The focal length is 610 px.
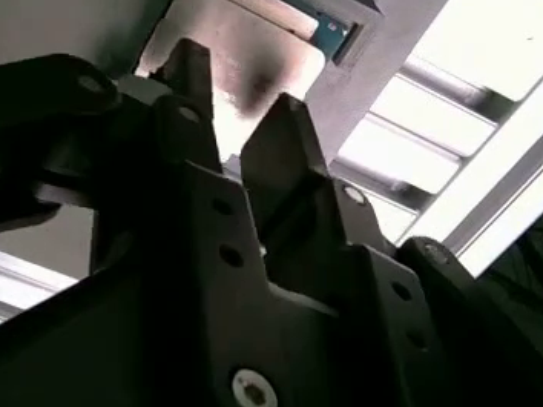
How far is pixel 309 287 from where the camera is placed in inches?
4.44

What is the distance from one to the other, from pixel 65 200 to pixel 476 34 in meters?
0.128

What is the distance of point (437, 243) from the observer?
0.132 meters

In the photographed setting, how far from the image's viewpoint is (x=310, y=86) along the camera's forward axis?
0.176m

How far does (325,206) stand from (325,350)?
4.0 cm

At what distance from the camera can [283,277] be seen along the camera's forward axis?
12.3cm

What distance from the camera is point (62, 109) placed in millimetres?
101

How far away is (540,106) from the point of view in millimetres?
196

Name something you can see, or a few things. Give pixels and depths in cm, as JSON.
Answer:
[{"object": "chip", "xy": [246, 34], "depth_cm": 15.0}]

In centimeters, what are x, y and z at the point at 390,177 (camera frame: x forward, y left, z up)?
(20.9, -3.9, 0.9)

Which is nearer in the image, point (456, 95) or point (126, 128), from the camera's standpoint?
point (126, 128)

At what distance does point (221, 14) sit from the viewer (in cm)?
14.7

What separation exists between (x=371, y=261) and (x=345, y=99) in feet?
0.288

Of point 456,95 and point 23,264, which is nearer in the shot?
point 456,95

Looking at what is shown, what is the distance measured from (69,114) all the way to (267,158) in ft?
0.199

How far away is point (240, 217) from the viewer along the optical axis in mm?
95

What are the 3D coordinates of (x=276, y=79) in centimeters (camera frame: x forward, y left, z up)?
(15.8, -0.1, 3.3)

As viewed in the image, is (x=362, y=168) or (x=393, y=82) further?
(x=362, y=168)
